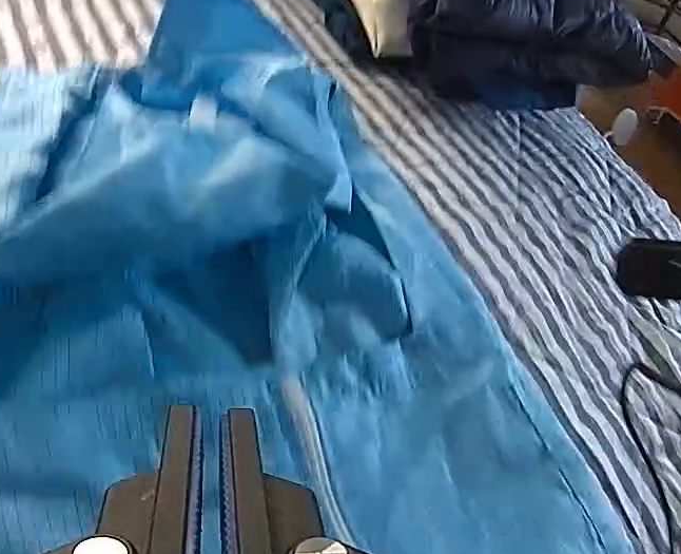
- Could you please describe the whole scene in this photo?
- A rumpled bright-blue garment is spread over a surface covered with a grey and white striped cloth, with a gripper's two dark jaws in front of it. A dark, puffy item is bundled at the back, and a black object and a dark cable lie to the right. Part of a brown floor shows beyond the striped cloth.
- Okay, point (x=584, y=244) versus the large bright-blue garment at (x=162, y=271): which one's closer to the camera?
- In the depth comparison of point (x=584, y=244) and the large bright-blue garment at (x=162, y=271), the closer one is the large bright-blue garment at (x=162, y=271).
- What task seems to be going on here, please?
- Handling a garment, perhaps to fold it
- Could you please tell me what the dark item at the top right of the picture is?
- It is a bundled, dark navy, puffy item that looks like a padded jacket.
